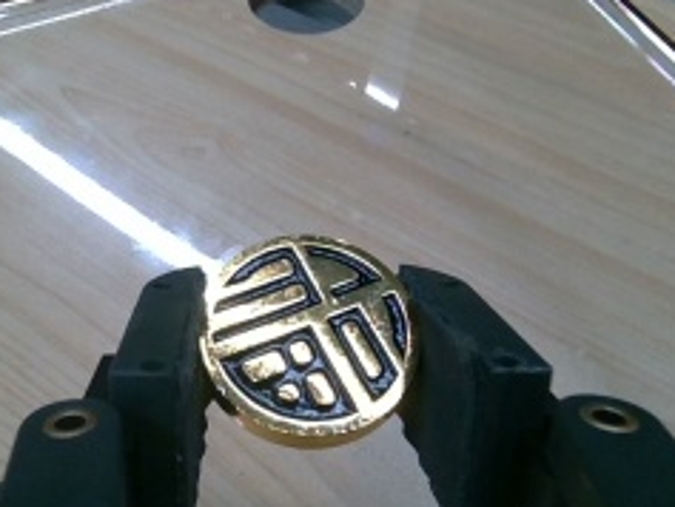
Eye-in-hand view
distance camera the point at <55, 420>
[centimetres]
~6.4 cm

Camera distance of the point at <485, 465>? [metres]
~0.075 m

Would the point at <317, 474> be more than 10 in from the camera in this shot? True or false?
False

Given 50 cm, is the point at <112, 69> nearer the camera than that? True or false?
True

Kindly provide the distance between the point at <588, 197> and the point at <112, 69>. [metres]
~0.182 m

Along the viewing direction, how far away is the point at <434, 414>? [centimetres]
~8.4 cm

